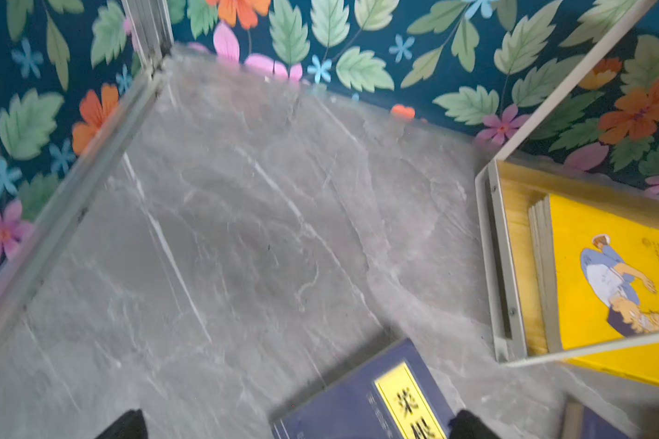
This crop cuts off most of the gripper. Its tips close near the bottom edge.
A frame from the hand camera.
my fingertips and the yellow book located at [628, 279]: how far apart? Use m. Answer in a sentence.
The Euclidean distance from the gripper fingertips to the yellow book located at [628, 279] is 0.352 meters.
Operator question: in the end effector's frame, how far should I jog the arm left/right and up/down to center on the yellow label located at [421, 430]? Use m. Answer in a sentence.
To center the yellow label located at [421, 430] on the tool axis, the gripper moves 0.095 meters right and 0.134 meters down.
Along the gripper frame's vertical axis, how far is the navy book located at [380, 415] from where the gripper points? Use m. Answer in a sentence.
The up/down offset of the navy book located at [380, 415] from the tool axis, in the end effector's frame, is 0.125 meters down.
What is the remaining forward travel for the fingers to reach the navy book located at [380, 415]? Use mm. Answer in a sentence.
Ignoring sideways offset, the navy book located at [380, 415] is ahead of the fingertips along the gripper's pointing direction by 99 millimeters.
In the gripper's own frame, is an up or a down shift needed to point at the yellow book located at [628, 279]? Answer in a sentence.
In the gripper's own frame, the vertical direction toward the yellow book located at [628, 279] is down.
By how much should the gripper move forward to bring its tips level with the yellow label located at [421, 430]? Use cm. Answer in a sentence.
Along the gripper's pointing direction, the yellow label located at [421, 430] lies ahead of the fingertips by 9.3 centimeters.
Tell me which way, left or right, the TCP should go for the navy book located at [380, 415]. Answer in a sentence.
The side of the gripper that the navy book located at [380, 415] is on is the right.
